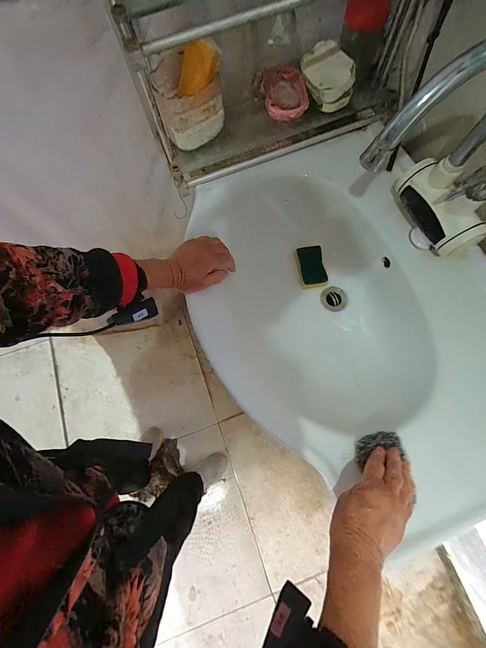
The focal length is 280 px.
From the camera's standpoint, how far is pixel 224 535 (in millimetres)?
1055

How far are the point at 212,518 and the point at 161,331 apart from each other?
792mm

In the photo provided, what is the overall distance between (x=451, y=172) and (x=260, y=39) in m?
0.38

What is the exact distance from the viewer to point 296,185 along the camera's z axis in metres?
0.56

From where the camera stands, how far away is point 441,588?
99.7 cm

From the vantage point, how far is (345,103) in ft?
1.79

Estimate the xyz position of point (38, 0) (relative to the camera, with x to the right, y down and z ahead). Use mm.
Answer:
(-240, -380, 324)

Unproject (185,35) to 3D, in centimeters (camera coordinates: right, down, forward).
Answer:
(-7.2, -36.0, 34.5)

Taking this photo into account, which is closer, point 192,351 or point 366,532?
point 366,532

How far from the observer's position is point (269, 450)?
1128mm

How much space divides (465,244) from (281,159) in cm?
37.1

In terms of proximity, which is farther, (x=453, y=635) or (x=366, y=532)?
(x=453, y=635)

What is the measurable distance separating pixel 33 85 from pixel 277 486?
1332mm

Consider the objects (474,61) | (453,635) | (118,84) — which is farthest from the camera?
(453,635)

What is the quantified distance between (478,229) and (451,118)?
23.2 cm

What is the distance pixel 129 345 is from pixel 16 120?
3.082ft

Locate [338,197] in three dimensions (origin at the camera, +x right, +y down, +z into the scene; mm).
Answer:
(194, -258, 562)

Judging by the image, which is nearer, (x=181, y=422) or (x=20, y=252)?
(x=20, y=252)

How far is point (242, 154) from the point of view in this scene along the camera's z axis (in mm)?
551

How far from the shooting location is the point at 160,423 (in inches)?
46.13

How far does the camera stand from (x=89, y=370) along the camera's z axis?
123.8 centimetres

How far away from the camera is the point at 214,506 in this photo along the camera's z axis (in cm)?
108.6

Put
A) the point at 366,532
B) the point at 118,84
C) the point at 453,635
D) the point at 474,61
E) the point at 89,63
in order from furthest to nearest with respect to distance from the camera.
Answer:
the point at 453,635
the point at 118,84
the point at 89,63
the point at 366,532
the point at 474,61
